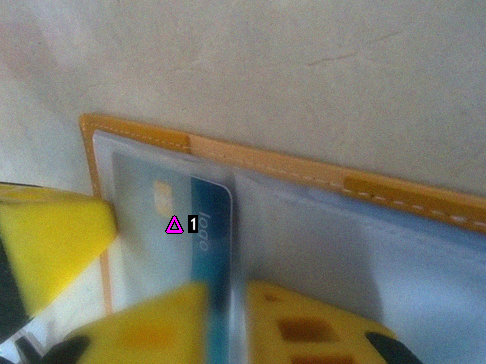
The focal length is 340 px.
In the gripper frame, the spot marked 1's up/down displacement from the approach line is 1 cm up.
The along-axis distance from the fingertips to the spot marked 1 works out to 2 cm.
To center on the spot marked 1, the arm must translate left.
